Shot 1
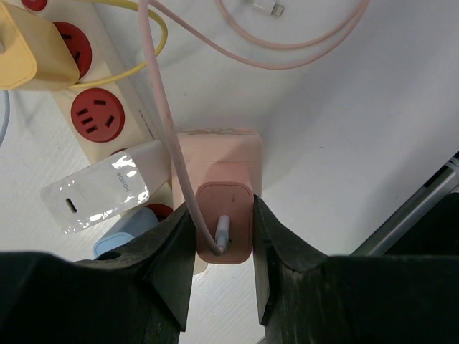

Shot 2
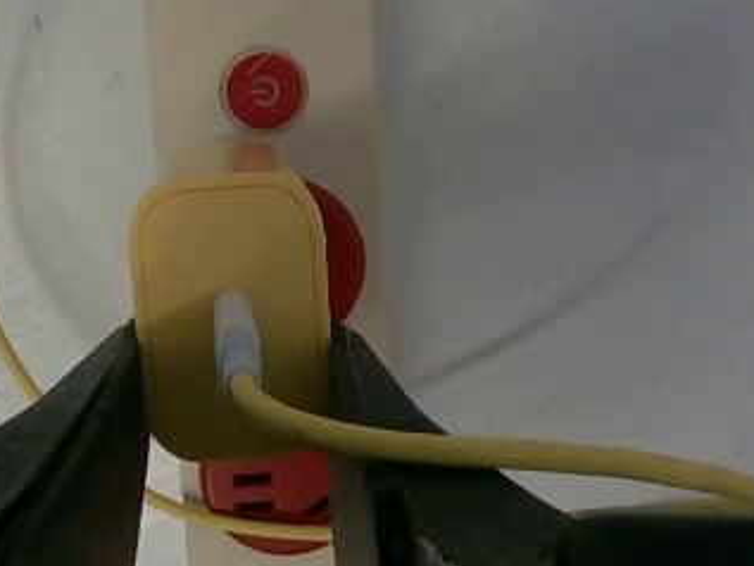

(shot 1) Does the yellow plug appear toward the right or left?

left

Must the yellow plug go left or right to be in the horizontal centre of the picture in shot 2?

right

